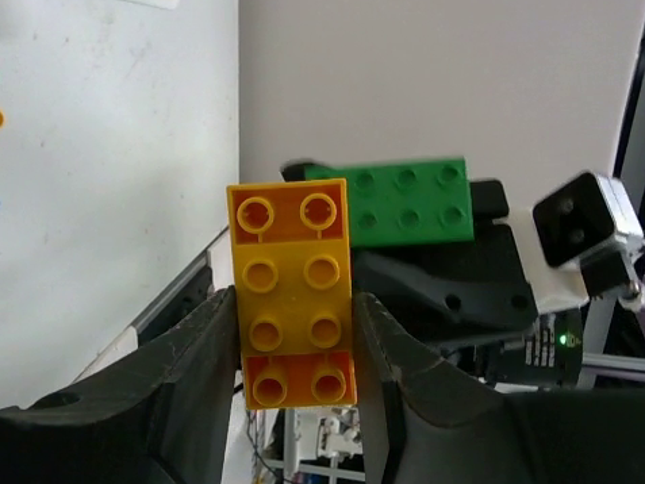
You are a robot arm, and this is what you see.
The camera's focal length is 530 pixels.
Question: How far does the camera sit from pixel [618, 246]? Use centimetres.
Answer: 25 cm

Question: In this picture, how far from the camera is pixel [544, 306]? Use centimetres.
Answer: 26 cm

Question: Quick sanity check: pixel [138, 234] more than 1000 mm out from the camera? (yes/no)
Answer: No

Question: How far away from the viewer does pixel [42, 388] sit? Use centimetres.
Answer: 35 cm

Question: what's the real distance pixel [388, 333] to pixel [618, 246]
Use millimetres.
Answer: 192 mm

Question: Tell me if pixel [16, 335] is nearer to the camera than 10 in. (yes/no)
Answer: No

